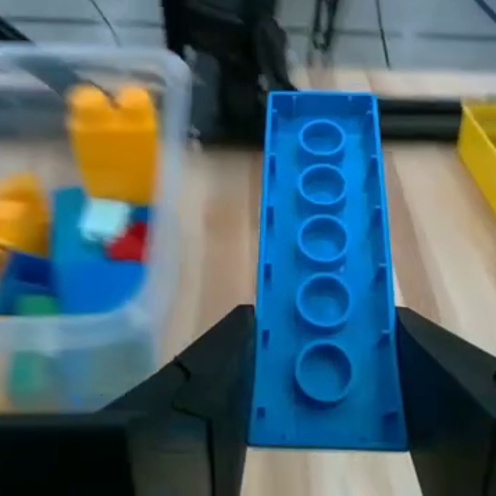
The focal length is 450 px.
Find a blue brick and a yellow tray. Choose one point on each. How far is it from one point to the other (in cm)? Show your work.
Blue brick: at (325, 391), depth ≈ 9.3 cm
Yellow tray: at (495, 122), depth ≈ 52.3 cm
Offset in the image plane ≈ 29.7 cm
Depth offset = 52.3 - 9.3 = 43.0 cm
Straight-line distance = sqrt(offset in the image plane^2 + depth offset^2) = sqrt(29.7^2 + 43.0^2) = 52.3 cm
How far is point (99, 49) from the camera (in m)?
0.347
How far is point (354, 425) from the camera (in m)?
0.090
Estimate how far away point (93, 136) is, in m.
0.338
